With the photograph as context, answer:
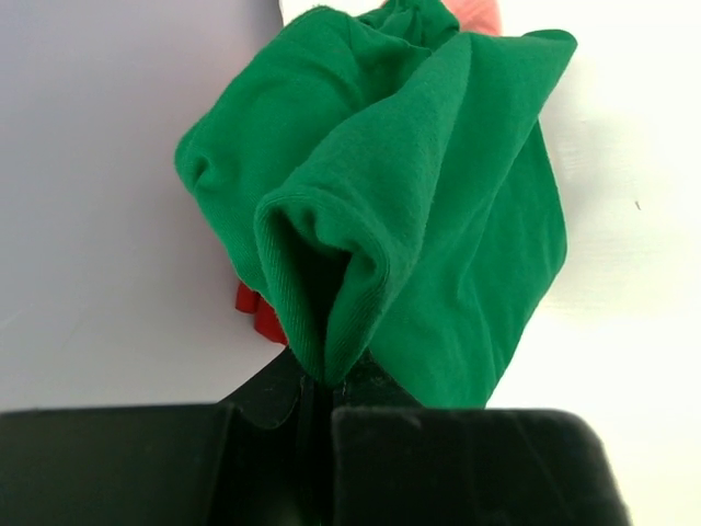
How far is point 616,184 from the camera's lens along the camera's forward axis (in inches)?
12.20

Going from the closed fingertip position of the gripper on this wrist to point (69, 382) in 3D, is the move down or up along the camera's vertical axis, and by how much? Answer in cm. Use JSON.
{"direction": "down", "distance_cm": 5.5}

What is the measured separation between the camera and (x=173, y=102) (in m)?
0.328

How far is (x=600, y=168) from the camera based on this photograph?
12.27 inches

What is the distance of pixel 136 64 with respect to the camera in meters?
0.300

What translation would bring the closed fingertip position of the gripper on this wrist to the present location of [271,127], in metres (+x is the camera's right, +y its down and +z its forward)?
(-0.023, -0.066, 0.002)

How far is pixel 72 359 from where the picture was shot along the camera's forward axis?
0.876 feet

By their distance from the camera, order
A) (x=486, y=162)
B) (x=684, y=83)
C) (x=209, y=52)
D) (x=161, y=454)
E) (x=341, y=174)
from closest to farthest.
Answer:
(x=161, y=454)
(x=341, y=174)
(x=486, y=162)
(x=684, y=83)
(x=209, y=52)

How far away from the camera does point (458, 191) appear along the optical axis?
0.611 ft

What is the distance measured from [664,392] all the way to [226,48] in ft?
1.501

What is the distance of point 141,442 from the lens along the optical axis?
0.104 feet

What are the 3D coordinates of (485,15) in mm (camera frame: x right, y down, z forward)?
(97, -185, 310)

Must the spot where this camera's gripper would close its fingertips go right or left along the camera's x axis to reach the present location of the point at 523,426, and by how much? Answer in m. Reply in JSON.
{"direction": "right", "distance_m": 0.019}

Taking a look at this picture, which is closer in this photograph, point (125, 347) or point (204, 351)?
point (125, 347)

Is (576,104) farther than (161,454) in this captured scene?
Yes

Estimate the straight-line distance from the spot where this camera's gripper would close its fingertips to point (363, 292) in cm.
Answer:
5.9

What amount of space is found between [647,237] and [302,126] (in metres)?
0.278

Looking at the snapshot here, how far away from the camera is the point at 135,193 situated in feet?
0.990

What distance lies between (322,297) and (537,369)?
0.324 meters

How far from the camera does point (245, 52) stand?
39.4 centimetres

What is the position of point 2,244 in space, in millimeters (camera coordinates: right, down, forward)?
(-194, -13, 234)

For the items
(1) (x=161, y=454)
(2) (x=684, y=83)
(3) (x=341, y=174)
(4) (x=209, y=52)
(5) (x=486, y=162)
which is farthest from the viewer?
(4) (x=209, y=52)

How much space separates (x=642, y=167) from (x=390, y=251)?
0.964ft

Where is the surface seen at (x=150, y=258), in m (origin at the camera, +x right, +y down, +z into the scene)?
(-0.149, -0.008, 0.313)

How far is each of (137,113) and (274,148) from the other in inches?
8.20

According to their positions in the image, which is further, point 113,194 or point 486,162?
point 113,194

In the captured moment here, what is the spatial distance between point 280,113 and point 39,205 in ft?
0.610
